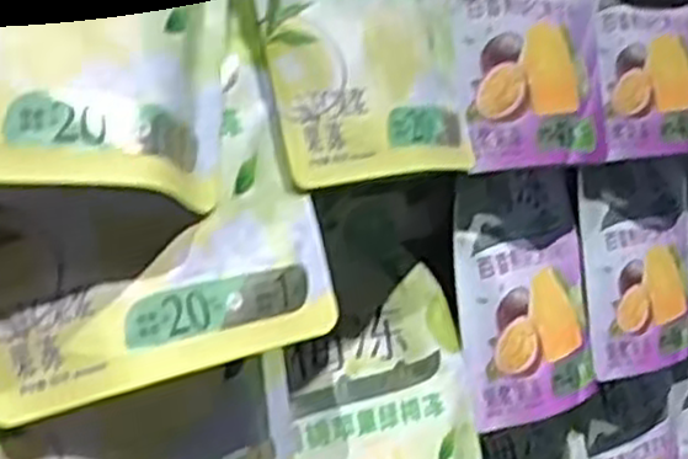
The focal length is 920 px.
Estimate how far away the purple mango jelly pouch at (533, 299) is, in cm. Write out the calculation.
Opposite edges: (506, 170), (535, 422)
Actual size ≈ 14.3 cm
Size in the image = √((535 − 506)² + (422 − 170)²) = 254 px
Distance from the camera = focal length × actual size / size in the image = 920 × 14.3 / 254 = 51.8 cm
